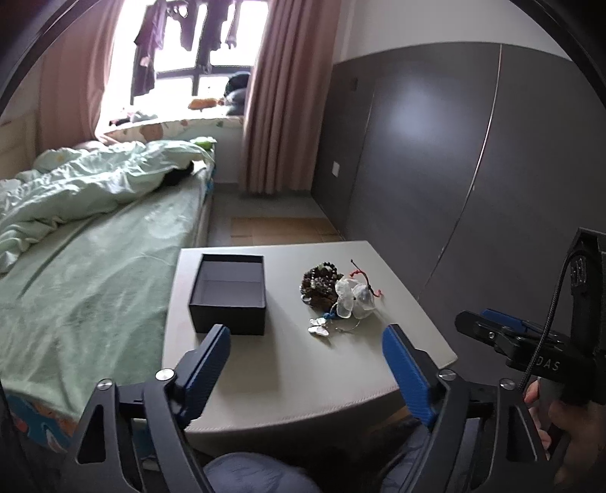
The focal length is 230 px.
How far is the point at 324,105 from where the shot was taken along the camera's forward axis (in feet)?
4.840

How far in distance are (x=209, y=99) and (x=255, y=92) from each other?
0.880 metres

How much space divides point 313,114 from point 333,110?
168 millimetres

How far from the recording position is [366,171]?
1139 mm

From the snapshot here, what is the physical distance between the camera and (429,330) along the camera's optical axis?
353 millimetres

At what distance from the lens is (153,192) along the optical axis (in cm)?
65.8

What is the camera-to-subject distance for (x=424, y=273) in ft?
2.628

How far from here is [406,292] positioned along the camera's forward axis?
426mm

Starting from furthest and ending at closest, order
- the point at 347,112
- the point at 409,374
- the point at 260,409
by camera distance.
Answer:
the point at 347,112, the point at 260,409, the point at 409,374

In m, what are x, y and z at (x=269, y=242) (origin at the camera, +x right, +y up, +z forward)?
(-0.201, 0.117, 1.303)

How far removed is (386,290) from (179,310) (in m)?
0.367

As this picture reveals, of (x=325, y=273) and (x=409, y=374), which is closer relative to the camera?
(x=409, y=374)

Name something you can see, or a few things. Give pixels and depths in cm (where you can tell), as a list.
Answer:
- crumpled quilt [76, 243]
- small white pouch [354, 300]: 35.1 cm
- low grey table [288, 379]: 26.5 cm
- dark grey wall panel [455, 171]: 61.1 cm
- open black box [228, 294]: 36.3 cm
- dark bead bracelet [318, 283]

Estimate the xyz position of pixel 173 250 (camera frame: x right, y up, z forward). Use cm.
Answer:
(-28.2, 2.9, 44.6)

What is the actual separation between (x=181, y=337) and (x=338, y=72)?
5.917 ft

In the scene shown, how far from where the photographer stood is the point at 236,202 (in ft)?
5.511

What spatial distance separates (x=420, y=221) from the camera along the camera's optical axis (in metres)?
0.804

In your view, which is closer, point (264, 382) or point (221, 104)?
point (264, 382)
